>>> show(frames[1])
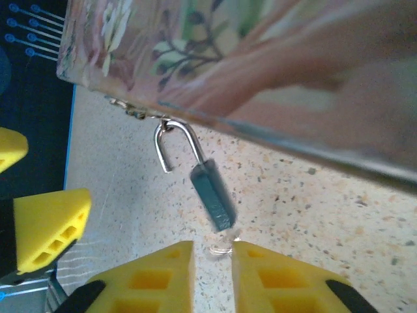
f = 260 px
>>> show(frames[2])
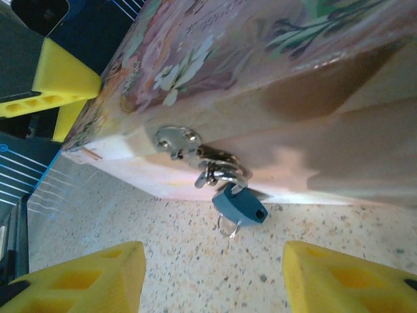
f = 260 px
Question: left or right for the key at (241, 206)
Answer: Right

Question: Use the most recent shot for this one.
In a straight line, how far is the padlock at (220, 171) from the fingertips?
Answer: 0.033 m

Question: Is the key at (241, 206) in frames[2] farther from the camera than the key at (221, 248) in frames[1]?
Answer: No

